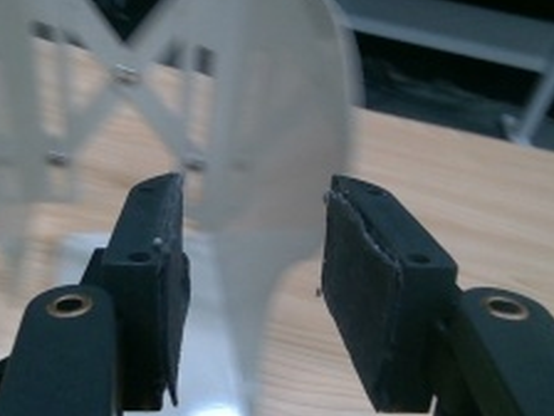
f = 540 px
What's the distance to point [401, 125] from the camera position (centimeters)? 46.9 cm
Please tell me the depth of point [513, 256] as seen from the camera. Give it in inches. 14.1 in
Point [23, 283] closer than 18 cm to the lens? no
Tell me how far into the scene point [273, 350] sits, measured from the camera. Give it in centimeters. 26.3 cm
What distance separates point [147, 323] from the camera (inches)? 2.9 in
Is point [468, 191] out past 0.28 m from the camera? yes
